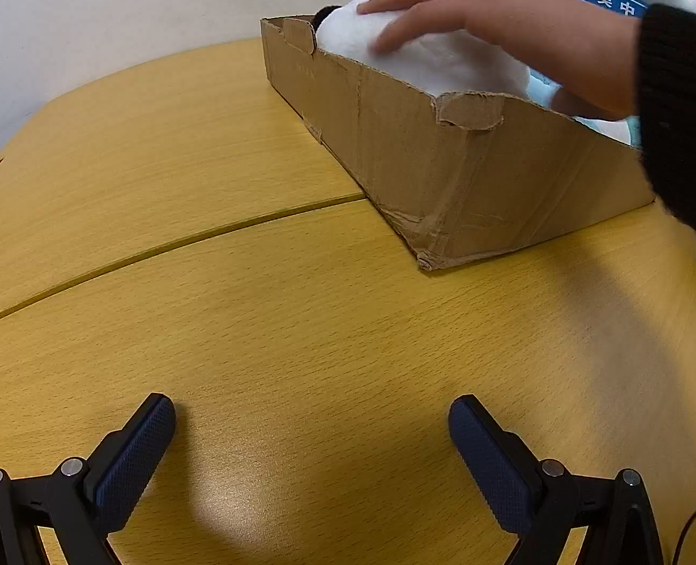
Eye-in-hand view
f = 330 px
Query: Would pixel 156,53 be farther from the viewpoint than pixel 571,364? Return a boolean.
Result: True
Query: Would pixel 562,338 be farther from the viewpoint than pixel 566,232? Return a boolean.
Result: False
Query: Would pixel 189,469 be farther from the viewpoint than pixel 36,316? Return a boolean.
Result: False
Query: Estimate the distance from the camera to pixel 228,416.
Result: 108 millimetres.
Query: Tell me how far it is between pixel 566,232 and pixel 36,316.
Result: 358 millimetres.
